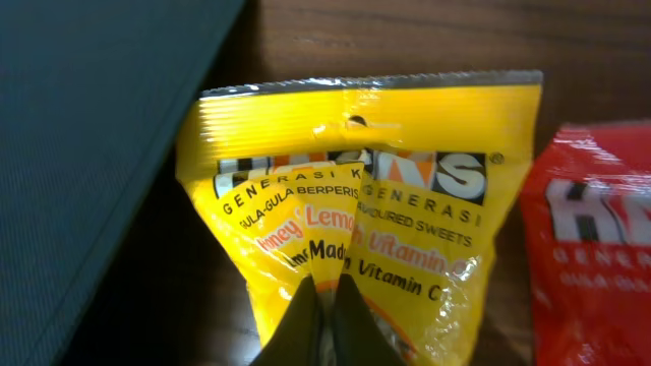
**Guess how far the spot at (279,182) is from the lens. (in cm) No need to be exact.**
10

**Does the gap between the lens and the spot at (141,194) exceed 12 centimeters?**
No.

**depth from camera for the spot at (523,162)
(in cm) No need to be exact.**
10

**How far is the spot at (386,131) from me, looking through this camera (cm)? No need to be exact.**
11

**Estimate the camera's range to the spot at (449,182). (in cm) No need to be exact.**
10

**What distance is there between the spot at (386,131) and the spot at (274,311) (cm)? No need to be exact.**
7

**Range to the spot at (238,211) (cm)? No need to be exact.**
10

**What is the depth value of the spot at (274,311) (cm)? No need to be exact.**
10

